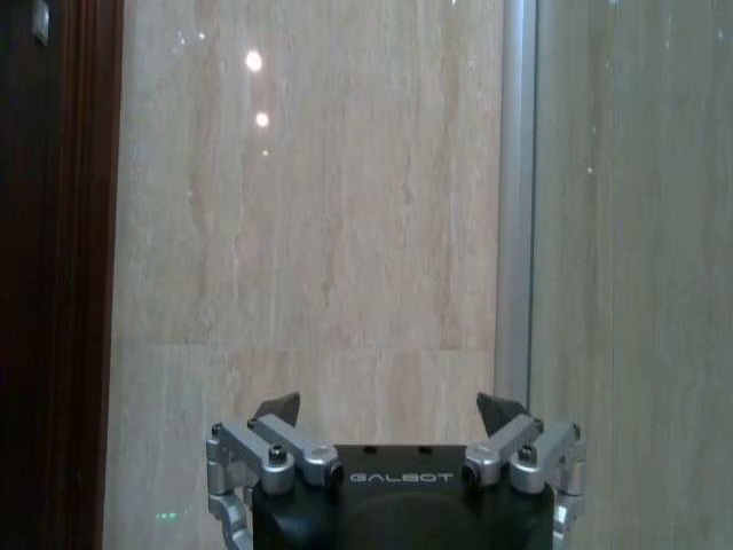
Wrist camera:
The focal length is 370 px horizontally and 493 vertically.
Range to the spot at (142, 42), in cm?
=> approx. 42.4 cm
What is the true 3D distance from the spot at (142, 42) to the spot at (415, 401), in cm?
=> approx. 46.8 cm
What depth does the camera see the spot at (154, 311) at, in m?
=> approx. 0.418 m
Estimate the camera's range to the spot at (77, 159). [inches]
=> approx. 15.3 in
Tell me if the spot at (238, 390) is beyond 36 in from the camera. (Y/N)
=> N
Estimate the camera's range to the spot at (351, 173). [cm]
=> approx. 48.3 cm
